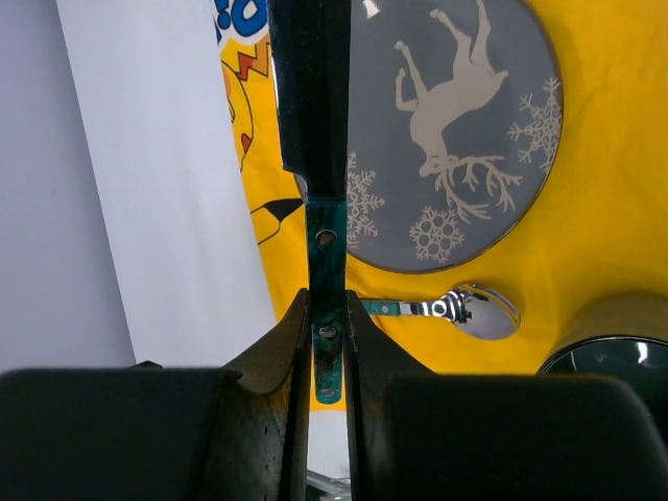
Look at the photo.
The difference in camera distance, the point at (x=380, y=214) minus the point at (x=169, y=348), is -10.5 inches.
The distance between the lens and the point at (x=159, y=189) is 21.1 inches.
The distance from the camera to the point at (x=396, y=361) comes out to 3.3 inches.
